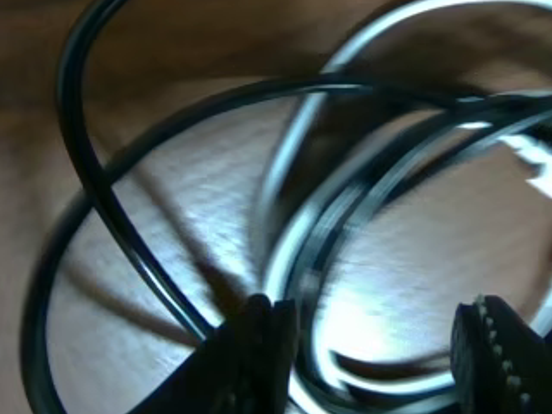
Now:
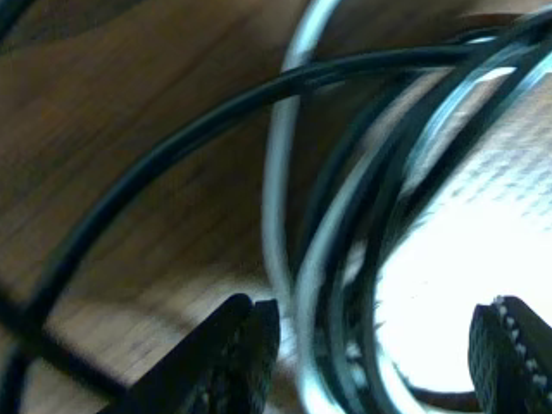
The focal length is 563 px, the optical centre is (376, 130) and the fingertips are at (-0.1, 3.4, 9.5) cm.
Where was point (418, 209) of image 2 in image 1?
[380, 208]
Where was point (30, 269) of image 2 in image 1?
[104, 149]
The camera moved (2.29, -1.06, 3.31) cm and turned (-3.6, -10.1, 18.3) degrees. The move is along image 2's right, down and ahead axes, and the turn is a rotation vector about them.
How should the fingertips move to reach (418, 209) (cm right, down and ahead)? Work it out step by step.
Match in image 1: (380, 208)
Lens distortion: small
With the camera's turn undone = (380, 208) rotated by (3.6, 10.1, -18.3) degrees = (498, 153)
Shift in x = 498 − 418 = 80 px
Pixels from centre = 498 − 376 = 122 px
Depth = (focal length × move right − pixels from centre × move ahead) ÷ shift = (563 × 2.29 − 122 × 3.31) ÷ 80 = (1289.27 − 403.82) ÷ 80 = 885.45 ÷ 80 = 11.1 cm
Right of the camera = (x − centre x) × depth ÷ focal length = (418 − 376) × 11.1 ÷ 563 = 0.8 cm
Down from the camera = (y − centre y) × depth ÷ focal length = (209 − 130) × 11.1 ÷ 563 = 1.6 cm
Offset = (right, down, depth) − fingertips = (0.8, 1.6, 11.1) − (-0.1, 3.4, 9.5) = (0.9, -1.8, 1.6) cm
Would closing now pinch that exact spot? no
